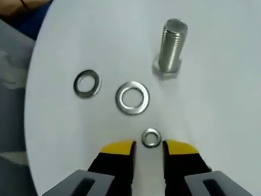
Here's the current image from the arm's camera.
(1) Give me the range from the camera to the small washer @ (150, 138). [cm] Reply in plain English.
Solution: The estimated depth of the small washer @ (150, 138) from the camera is 12.3 cm.
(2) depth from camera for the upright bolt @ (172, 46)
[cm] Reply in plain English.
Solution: The range from the camera to the upright bolt @ (172, 46) is 10.6 cm.
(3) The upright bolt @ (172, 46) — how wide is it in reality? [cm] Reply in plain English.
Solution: A grasp on the upright bolt @ (172, 46) requires a jaw opening of about 1.8 cm.
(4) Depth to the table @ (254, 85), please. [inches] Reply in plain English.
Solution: The estimated depth of the table @ (254, 85) from the camera is 5.5 in.
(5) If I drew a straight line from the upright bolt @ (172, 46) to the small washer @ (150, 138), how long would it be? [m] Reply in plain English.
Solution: A straight line from the upright bolt @ (172, 46) to the small washer @ (150, 138) would be 0.086 m long.
